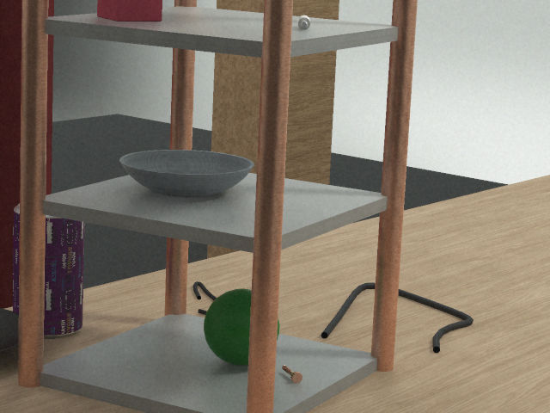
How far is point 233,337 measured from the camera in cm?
126.2

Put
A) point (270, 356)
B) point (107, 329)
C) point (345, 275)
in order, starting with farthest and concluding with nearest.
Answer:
point (345, 275)
point (107, 329)
point (270, 356)

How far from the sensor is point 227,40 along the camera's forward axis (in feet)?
3.638

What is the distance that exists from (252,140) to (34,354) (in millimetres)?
3169

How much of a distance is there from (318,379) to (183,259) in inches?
8.90

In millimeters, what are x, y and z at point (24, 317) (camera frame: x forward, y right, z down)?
(1238, -210, 93)

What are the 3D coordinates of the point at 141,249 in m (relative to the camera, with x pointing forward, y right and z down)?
(4.870, -0.442, 0.143)

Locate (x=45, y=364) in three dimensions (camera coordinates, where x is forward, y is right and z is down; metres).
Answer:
(1.274, -0.198, 0.136)

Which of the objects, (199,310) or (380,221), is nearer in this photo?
(380,221)

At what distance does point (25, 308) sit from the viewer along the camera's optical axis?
123.6cm

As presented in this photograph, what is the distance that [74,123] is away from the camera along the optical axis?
7340 mm

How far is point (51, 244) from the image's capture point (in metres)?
1.361

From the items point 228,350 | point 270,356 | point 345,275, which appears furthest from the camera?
point 345,275

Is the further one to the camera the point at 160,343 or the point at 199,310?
the point at 199,310

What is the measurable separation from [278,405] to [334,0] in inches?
133.02

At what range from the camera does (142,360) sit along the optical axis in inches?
51.01

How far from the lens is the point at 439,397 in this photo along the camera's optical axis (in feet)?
4.181

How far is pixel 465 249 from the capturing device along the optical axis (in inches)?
71.55

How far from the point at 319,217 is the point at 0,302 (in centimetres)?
146.6

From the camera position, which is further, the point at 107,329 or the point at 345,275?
the point at 345,275

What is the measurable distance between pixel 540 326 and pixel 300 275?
11.41 inches

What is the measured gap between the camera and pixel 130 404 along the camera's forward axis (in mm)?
1211

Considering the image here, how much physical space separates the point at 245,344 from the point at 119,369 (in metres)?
0.111
